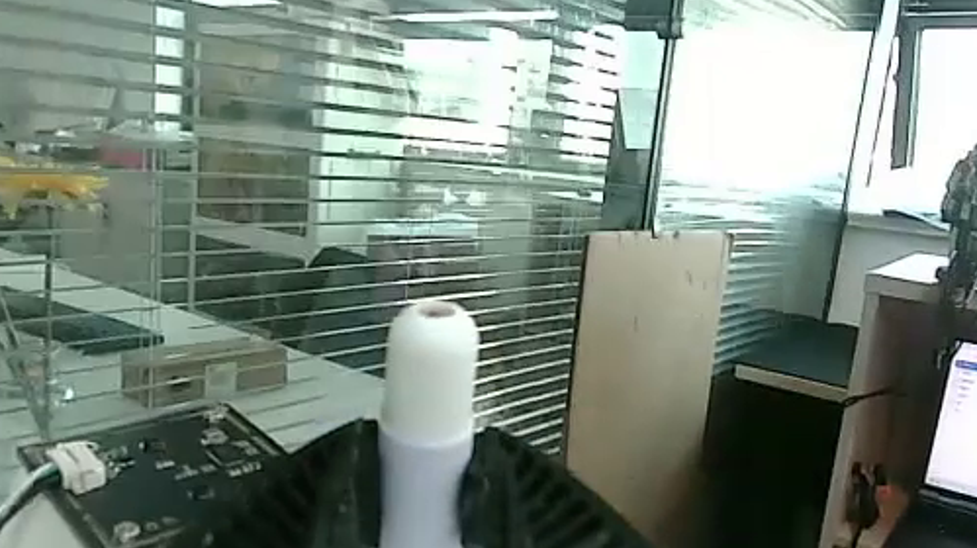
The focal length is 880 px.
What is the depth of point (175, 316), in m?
0.79
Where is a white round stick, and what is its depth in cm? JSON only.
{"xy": [433, 337], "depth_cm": 12.3}
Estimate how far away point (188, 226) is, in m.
0.78
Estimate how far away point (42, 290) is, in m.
0.69
